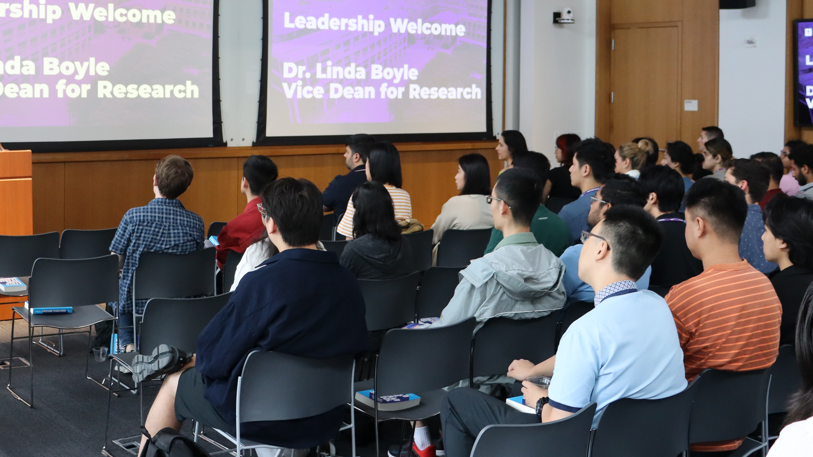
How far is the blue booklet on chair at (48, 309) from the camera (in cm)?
469.1
